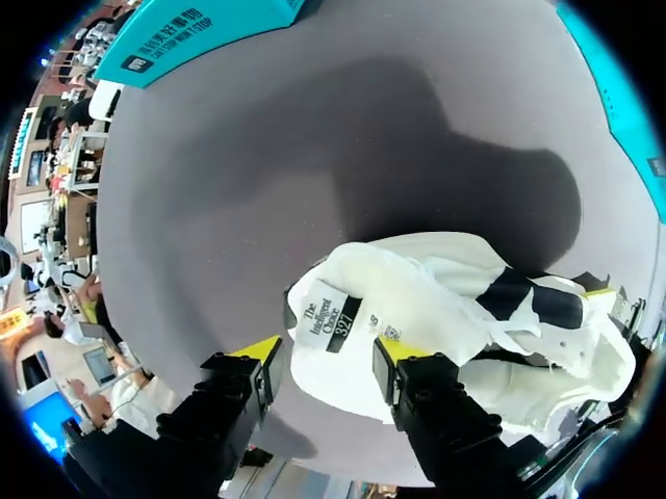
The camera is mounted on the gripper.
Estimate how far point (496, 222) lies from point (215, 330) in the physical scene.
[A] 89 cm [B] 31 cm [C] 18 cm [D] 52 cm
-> [B] 31 cm
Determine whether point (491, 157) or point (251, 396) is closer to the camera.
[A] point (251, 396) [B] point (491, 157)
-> [A] point (251, 396)
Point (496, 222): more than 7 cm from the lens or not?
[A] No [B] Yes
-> [B] Yes
